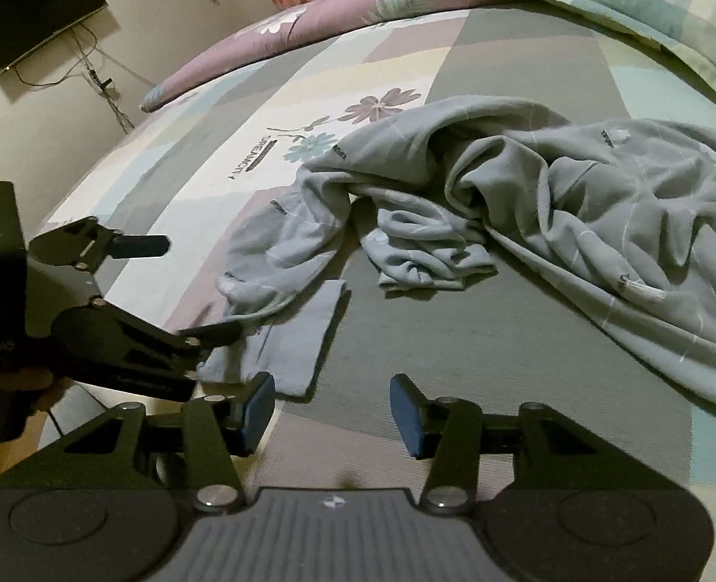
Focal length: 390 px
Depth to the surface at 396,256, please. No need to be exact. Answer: around 255 millimeters
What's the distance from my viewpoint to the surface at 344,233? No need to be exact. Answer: around 319 millimeters
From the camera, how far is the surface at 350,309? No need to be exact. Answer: around 272 millimeters
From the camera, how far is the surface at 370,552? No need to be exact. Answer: around 45 millimeters
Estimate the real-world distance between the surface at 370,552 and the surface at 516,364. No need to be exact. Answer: around 179 millimeters
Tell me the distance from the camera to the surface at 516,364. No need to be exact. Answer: around 201 millimeters
